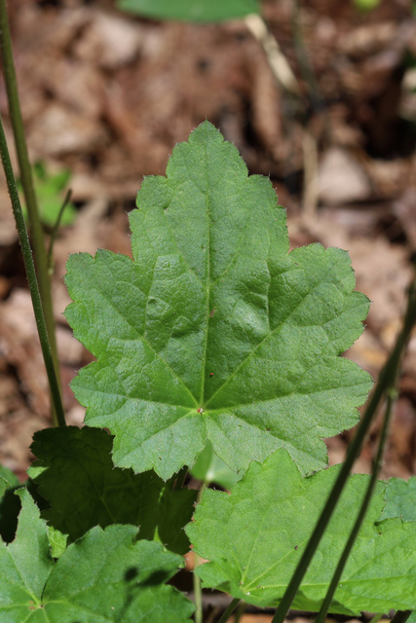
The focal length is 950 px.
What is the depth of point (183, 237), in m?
0.258
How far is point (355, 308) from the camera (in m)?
0.253
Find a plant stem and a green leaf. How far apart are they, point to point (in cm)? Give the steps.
Plant stem: at (56, 231), depth ≈ 28.1 cm
Green leaf: at (215, 323), depth ≈ 25.8 cm
Gap across the image ≈ 5.4 cm
Depth gap = 28.1 − 25.8 = 2.3 cm
Distance = √(gap across the image² + depth gap²) = √(5.4² + 2.3²) = 5.9 cm
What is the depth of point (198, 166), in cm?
25.8
